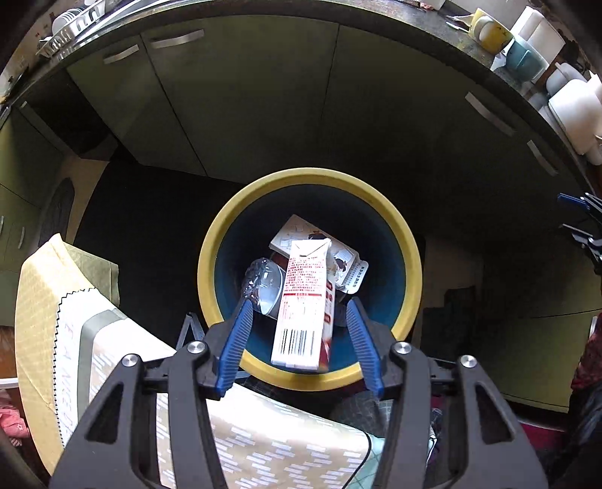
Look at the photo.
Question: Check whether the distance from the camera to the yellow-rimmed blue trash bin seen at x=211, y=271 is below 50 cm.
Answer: Yes

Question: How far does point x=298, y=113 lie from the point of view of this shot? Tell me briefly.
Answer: Along the camera's viewing axis, point x=298, y=113 is 46.0 cm out.

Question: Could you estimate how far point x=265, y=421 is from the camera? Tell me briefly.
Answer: The z-distance from the camera to point x=265, y=421 is 14.6 cm.

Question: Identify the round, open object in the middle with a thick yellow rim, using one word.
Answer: Bin

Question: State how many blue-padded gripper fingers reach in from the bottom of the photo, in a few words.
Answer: Two fingers

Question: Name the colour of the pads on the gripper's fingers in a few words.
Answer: Bright blue

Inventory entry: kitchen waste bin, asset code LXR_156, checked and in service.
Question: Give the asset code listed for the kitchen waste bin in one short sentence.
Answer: The asset code is LXR_156.

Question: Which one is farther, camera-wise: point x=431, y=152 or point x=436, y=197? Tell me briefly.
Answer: Comparing point x=436, y=197 and point x=431, y=152, the more distant object is point x=436, y=197.

